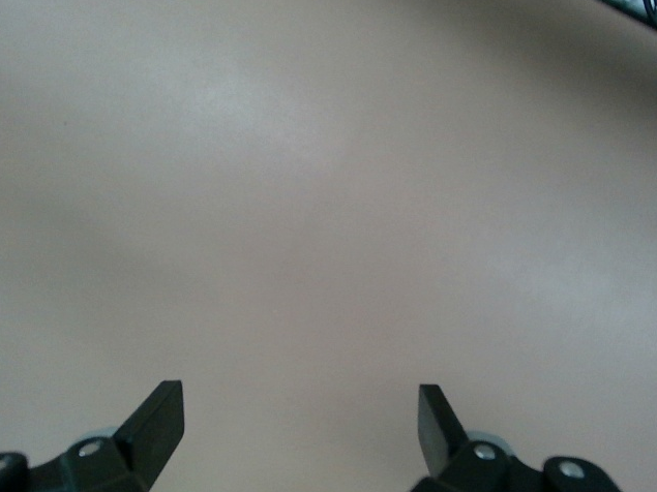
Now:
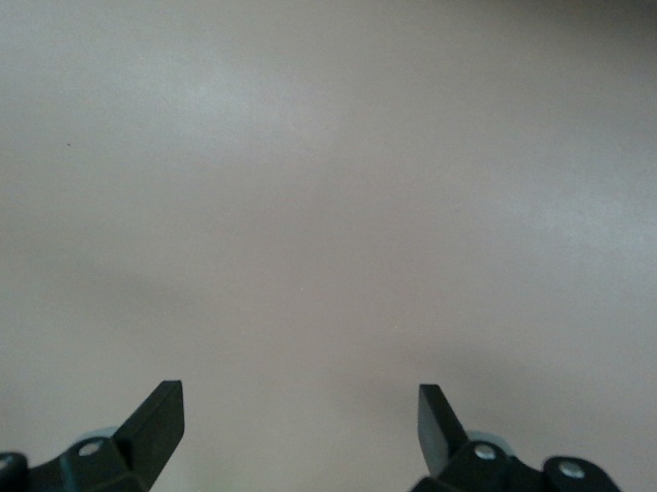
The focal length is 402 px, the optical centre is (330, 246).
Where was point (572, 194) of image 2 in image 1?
[561, 262]
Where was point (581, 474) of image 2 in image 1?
on the gripper
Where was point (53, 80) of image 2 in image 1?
[62, 57]
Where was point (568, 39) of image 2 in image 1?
[579, 110]
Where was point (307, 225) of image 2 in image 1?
[292, 247]
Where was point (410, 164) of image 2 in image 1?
[405, 204]
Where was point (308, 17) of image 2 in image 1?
[329, 42]
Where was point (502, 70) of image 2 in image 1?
[510, 128]
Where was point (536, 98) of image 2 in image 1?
[540, 161]
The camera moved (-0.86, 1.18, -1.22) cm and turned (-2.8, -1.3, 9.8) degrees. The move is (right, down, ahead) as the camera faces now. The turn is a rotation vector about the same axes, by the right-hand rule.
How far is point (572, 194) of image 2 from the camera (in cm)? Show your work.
In image 1: (561, 262)
Lens distortion: small
Corrected for the turn = (561, 262) rotated by (2.8, 1.3, -9.8) degrees = (571, 202)
Shift in y = 202 - 194 = 8 px, too small to triangulate
Depth ≈ 50.3 cm
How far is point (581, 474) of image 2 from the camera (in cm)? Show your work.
In image 1: it moves with the camera, so can't triangulate
Depth ≈ 9.2 cm
